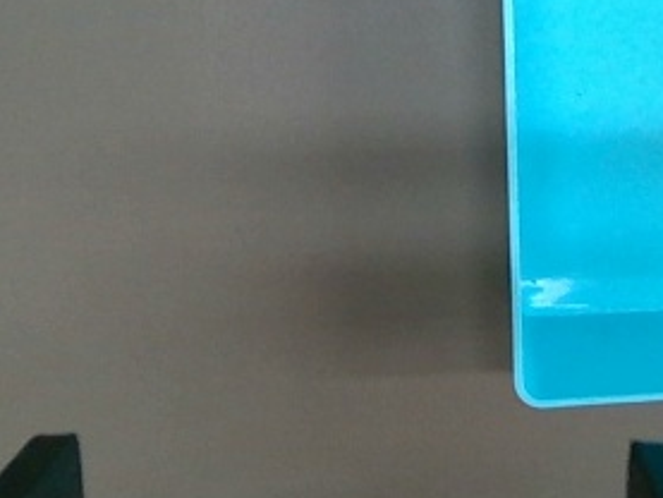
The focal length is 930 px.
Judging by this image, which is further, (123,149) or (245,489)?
(245,489)

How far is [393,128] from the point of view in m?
0.545

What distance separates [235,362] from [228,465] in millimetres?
69

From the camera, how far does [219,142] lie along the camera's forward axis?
0.557 meters

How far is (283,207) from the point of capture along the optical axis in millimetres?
565

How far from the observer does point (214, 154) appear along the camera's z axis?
1.835 feet

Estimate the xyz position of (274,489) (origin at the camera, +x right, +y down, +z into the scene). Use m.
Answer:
(-0.034, 0.150, 0.618)

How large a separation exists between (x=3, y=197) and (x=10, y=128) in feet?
0.141

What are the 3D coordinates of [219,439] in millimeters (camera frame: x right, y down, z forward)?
(-69, 117, 611)

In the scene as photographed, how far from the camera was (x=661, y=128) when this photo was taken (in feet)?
1.741

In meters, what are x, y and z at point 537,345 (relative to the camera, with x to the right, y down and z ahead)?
(0.119, 0.055, 0.536)

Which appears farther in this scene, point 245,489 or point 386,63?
point 245,489

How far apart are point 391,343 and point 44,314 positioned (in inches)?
8.42

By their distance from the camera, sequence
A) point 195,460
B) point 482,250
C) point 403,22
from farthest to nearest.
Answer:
point 195,460 > point 482,250 > point 403,22

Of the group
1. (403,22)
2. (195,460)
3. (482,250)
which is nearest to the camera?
(403,22)

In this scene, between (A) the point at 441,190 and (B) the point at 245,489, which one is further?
(B) the point at 245,489

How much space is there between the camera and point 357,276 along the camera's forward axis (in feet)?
1.880

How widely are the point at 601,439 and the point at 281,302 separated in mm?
219

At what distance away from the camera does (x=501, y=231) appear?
557mm

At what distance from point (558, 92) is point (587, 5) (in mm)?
53

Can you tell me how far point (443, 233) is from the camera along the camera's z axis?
0.560m

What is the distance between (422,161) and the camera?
0.549 m

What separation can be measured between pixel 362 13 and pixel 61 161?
7.92 inches
